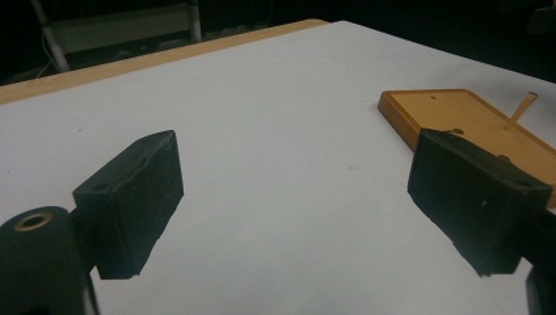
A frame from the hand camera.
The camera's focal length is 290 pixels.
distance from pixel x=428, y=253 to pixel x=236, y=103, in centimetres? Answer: 24.5
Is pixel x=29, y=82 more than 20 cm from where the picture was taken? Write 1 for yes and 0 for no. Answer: 1
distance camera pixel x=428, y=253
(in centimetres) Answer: 19.8
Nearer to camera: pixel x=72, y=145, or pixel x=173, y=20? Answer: pixel x=72, y=145
